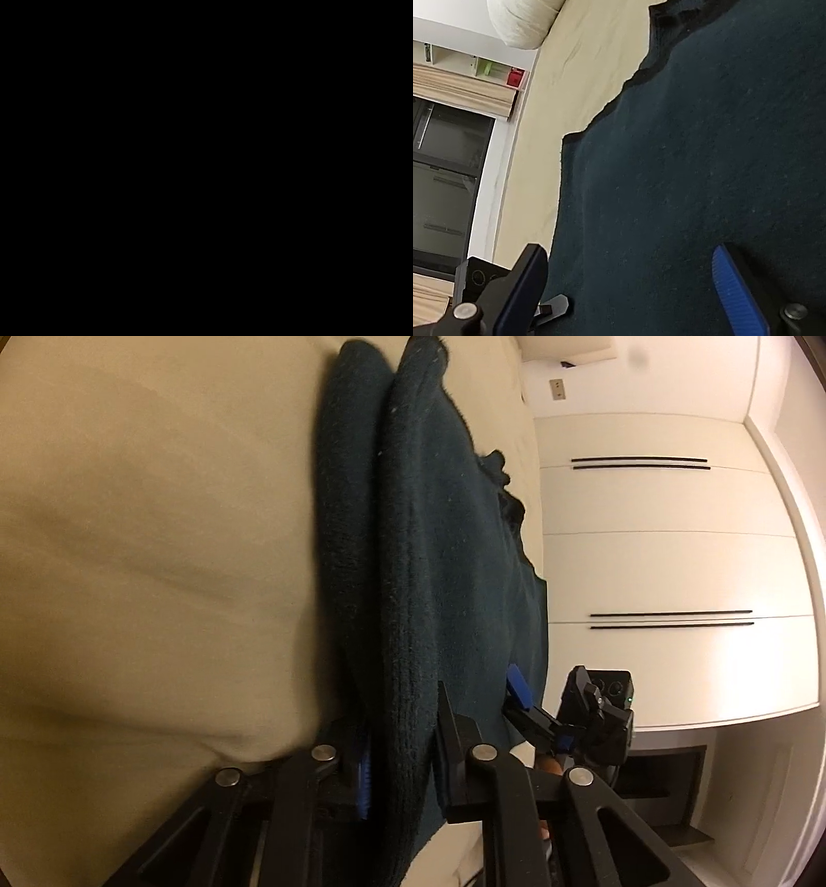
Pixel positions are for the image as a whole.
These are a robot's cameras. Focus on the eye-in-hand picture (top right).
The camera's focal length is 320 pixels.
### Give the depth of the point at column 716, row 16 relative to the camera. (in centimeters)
Its depth is about 17.4 cm.

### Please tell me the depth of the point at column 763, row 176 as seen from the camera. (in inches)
Estimated at 4.6 in.

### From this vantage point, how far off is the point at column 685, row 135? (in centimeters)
Somewhere near 17.2 cm.

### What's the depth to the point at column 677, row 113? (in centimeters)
Close to 18.2 cm.

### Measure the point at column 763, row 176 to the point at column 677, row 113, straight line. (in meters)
Close to 0.078 m.

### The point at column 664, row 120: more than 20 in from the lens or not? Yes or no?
No.

